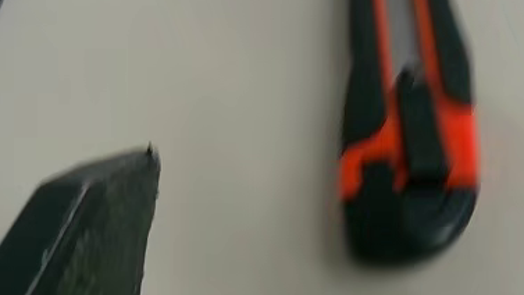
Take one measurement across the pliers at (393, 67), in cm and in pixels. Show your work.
Actual size ≈ 3.6 cm
Edge pixels: (352, 67), (470, 67)
Size in the image = 470 - 352 = 118 px
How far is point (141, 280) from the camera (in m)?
0.088
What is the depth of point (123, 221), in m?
0.078
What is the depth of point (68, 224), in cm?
6.2
